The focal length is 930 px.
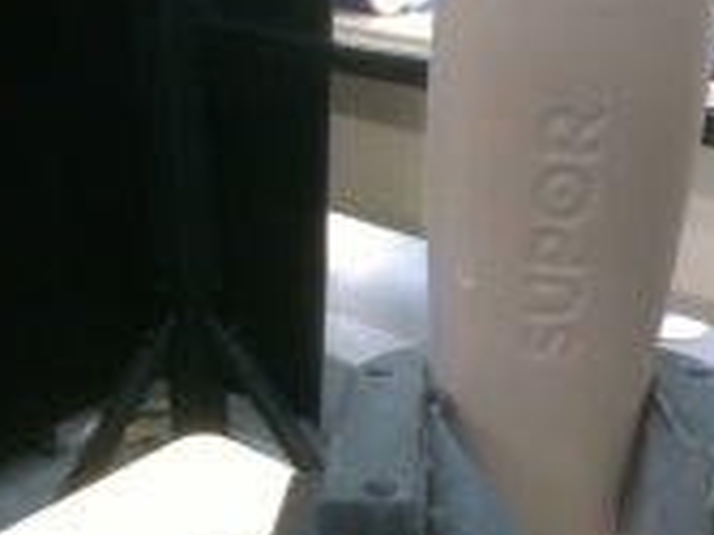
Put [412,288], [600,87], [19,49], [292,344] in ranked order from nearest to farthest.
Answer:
[600,87] → [19,49] → [292,344] → [412,288]

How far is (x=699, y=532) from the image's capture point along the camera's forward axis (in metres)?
0.074

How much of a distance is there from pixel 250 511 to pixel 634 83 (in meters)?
0.570

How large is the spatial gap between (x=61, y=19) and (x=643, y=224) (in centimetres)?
147.0

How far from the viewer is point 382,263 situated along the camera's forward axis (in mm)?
2841

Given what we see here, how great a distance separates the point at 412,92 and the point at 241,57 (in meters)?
0.471

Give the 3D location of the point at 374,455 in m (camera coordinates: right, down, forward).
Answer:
(0.002, 0.017, 0.081)

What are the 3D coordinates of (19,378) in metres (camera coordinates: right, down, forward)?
(-0.548, 0.186, 1.561)

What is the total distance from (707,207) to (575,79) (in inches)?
67.31

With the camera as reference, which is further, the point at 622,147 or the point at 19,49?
the point at 19,49

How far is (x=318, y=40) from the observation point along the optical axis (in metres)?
1.455

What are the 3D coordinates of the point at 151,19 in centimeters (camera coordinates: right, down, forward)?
(-30.0, -36.6, 146.0)

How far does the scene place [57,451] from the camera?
1.821 m

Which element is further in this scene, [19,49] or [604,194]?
[19,49]

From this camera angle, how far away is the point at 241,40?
149.6cm

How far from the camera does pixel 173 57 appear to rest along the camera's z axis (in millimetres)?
1480

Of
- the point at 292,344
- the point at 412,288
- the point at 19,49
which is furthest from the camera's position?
the point at 412,288

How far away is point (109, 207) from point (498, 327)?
1565mm

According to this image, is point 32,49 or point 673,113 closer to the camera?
point 673,113

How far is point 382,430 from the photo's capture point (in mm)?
86

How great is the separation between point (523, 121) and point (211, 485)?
592mm

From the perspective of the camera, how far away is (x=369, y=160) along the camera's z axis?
80.39 inches

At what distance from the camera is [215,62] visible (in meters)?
1.552
